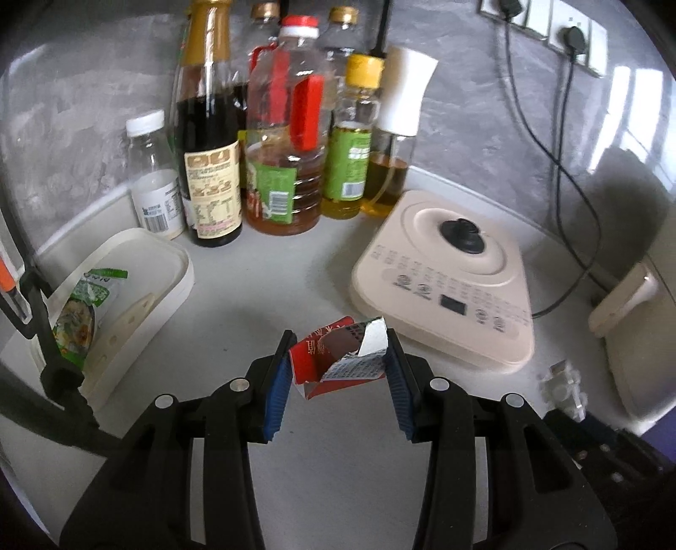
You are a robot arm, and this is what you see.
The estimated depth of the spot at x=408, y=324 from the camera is 17.4 centimetres.
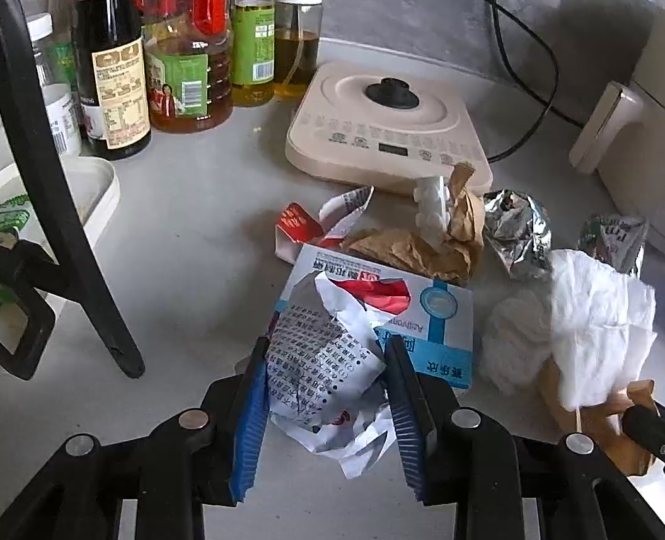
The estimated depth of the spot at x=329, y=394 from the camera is 10.5 centimetres.
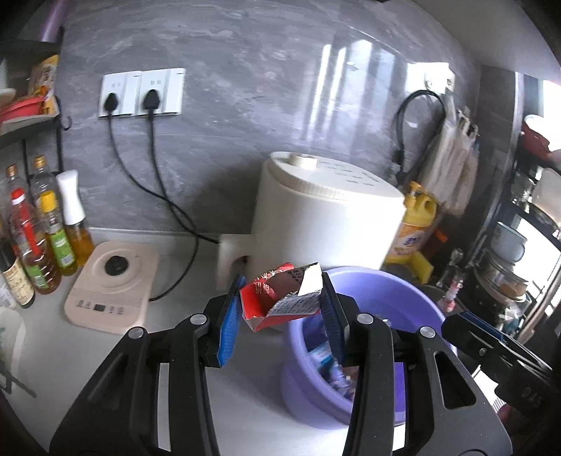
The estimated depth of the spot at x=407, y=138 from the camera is 44.2 centimetres.
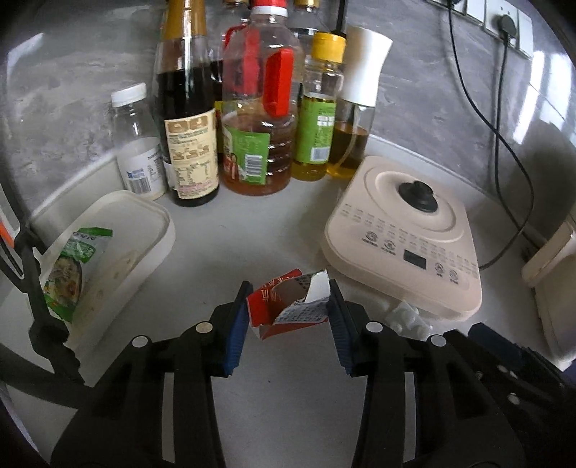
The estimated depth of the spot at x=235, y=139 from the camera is 20.0 centimetres.
